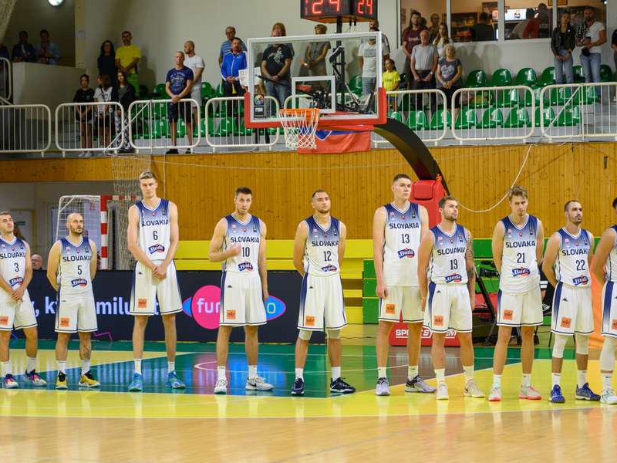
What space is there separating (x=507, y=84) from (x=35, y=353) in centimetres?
1303

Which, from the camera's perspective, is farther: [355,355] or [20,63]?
[20,63]

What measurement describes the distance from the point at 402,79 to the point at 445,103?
277cm

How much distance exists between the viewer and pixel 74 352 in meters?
16.7

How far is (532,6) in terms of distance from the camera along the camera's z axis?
23335mm

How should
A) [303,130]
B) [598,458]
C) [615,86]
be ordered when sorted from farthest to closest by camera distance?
[615,86]
[303,130]
[598,458]

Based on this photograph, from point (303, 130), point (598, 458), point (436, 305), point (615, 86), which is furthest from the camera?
point (615, 86)

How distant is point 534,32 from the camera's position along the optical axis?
23.1 meters

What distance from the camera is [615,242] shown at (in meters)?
10.8

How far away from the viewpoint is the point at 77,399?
457 inches

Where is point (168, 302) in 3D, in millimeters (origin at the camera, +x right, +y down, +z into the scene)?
(-1589, 810, 12242)

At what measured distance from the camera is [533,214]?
64.5ft

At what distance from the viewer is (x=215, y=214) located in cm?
2201

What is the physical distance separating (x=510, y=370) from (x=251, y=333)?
370cm

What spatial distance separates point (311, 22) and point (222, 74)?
2.78 m

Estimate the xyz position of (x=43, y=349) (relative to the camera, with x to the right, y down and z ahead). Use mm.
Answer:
(-4202, 1866, 17115)

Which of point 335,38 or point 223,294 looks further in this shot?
point 335,38

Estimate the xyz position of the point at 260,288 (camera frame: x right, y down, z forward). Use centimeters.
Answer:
(-54, 65, 1212)

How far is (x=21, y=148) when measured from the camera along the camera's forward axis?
2414cm

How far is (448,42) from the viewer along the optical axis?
22.2 m

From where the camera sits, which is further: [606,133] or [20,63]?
[20,63]

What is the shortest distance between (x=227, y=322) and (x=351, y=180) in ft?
31.2

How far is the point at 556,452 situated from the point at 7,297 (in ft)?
24.0
